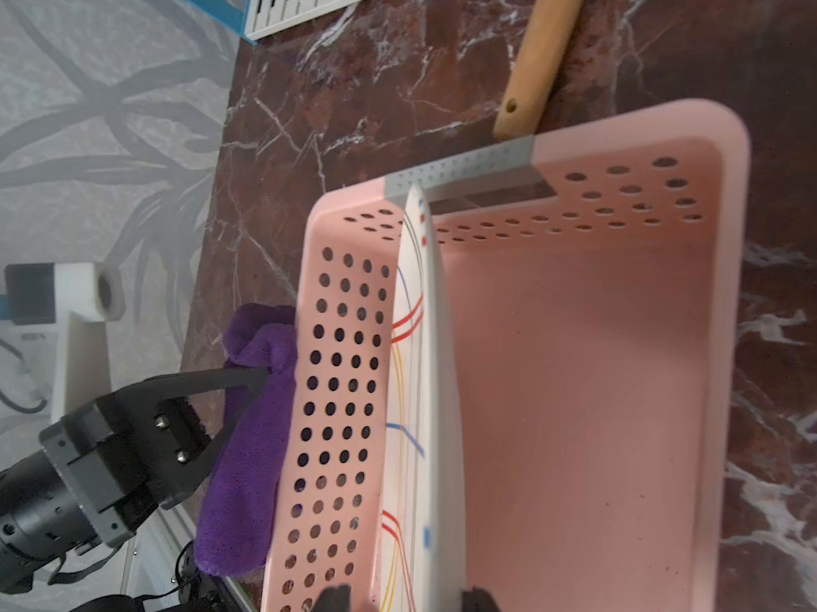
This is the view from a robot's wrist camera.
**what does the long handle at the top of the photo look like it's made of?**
it looks like it's made of wood.

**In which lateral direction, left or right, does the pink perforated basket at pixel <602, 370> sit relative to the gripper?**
Right

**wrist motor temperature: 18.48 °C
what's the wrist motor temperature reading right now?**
18.48 °C

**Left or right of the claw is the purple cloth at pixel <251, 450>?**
Left

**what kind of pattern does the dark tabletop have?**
marble-like with pale veins

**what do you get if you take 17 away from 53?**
53 minus 17 is 36.

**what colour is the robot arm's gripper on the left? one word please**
black

